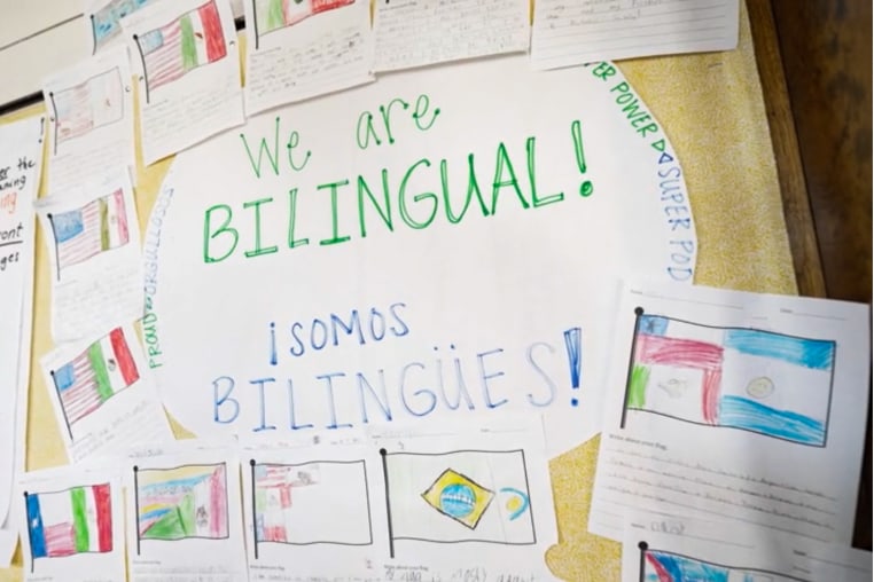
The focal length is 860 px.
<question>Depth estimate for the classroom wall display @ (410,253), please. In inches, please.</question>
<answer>33.1 inches</answer>
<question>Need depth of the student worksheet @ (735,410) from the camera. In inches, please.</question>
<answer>28.3 inches</answer>
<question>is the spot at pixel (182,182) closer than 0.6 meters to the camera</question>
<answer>No</answer>
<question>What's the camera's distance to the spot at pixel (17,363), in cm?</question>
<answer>104.7 centimeters</answer>
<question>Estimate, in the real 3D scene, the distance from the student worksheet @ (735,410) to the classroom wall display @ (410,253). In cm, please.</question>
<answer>33.1 centimeters</answer>
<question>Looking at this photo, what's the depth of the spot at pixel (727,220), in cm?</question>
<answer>74.3 centimeters</answer>
